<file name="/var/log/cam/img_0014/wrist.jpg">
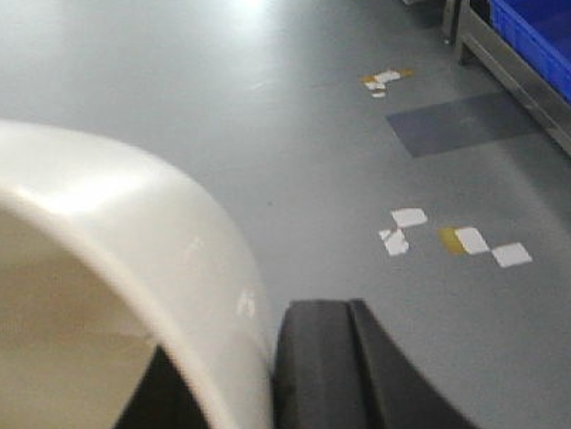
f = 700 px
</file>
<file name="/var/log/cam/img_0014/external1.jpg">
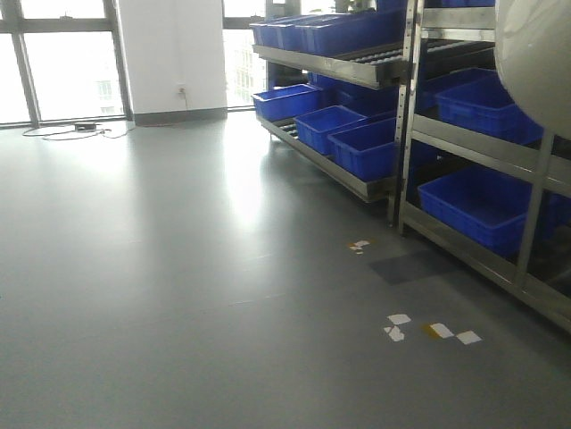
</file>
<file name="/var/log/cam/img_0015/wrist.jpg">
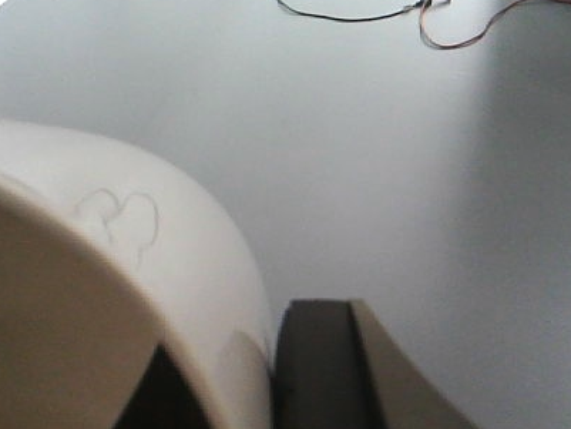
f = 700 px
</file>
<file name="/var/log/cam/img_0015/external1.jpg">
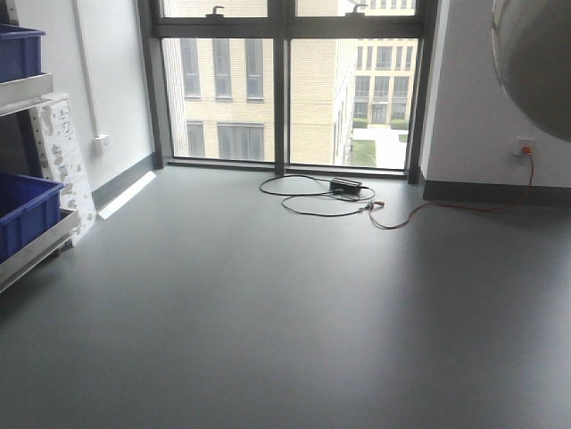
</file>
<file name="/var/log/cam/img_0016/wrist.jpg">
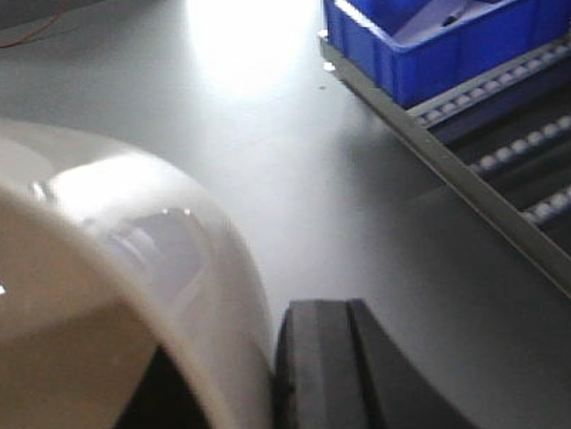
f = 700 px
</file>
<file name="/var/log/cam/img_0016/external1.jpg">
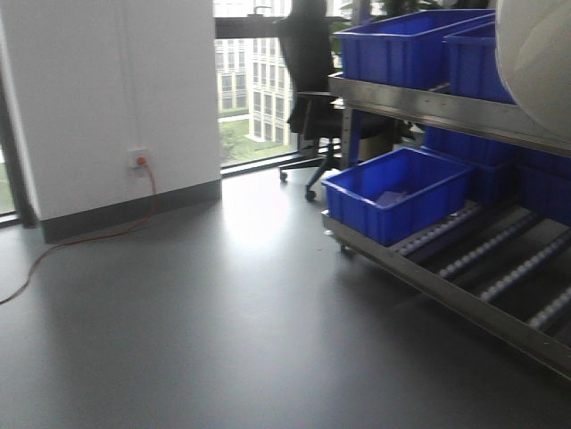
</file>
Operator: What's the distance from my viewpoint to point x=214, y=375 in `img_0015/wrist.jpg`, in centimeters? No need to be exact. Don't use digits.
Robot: ten centimetres
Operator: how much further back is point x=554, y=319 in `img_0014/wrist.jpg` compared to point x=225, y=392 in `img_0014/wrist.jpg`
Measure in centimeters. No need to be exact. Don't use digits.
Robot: one hundred twenty centimetres
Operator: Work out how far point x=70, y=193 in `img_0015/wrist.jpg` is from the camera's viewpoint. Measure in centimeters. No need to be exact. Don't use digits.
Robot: ten centimetres
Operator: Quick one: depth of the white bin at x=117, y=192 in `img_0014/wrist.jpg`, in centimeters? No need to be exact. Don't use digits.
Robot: ten centimetres
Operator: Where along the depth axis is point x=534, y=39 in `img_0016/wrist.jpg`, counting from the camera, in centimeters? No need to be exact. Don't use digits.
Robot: one hundred fifty-two centimetres
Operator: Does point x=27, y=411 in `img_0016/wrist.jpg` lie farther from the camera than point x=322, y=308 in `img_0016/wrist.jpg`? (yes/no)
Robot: yes
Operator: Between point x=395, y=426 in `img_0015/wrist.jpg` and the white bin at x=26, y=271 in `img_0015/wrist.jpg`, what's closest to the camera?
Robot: point x=395, y=426 in `img_0015/wrist.jpg`
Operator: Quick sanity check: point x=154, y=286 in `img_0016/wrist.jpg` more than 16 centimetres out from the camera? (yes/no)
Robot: no
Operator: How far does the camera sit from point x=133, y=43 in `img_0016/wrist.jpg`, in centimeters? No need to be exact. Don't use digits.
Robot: two hundred five centimetres
